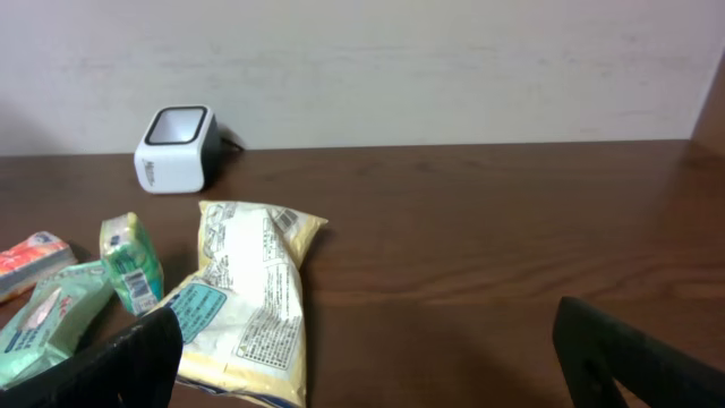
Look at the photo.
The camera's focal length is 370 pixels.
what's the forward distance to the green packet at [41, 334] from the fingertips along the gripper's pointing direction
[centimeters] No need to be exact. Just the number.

13

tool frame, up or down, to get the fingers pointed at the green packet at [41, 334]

down

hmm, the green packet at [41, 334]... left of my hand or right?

left

